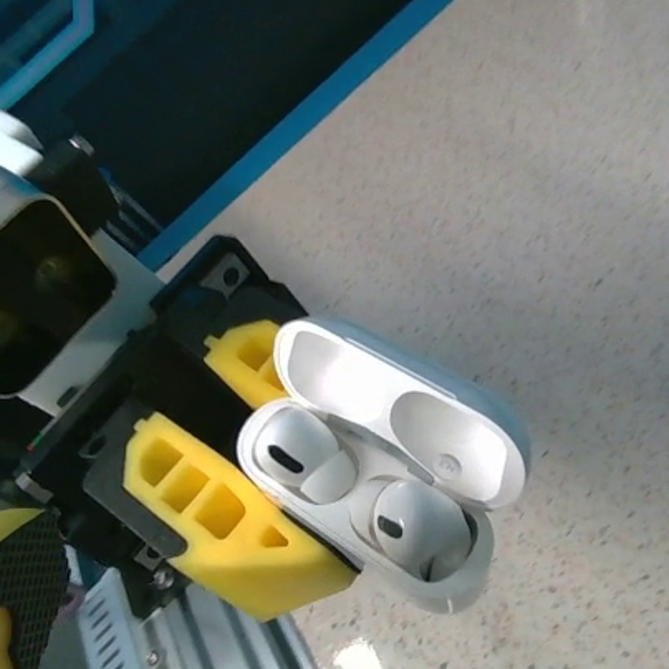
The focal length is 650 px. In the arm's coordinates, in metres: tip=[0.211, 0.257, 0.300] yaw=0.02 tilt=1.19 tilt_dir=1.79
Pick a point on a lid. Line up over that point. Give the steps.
Lid: pixel (406, 411)
Where the gripper would land: (469, 603)
Offset right in the picture ~ -0.003 m
Offset up in the picture ~ 0.033 m
Picture right, in the arm's axes = (cos(yaw), sin(yaw)) = (cos(0.02), sin(0.02)) = (1.000, 0.020)
Picture up, in the arm's axes = (-sin(yaw), cos(yaw)) = (-0.020, 1.000)
Move = offset right * picture right + offset up * picture up = -0.003 * (1.000, 0.020) + 0.033 * (-0.020, 1.000) = (-0.004, 0.033) m
Goal = tip + move = (0.211, 0.257) + (-0.004, 0.033) = (0.207, 0.290) m
Length of the move = sqrt((-0.004)**2 + 0.033**2) = 0.033 m
Lined up already (within 0.02 m)? 0.033 >= 0.02, so no
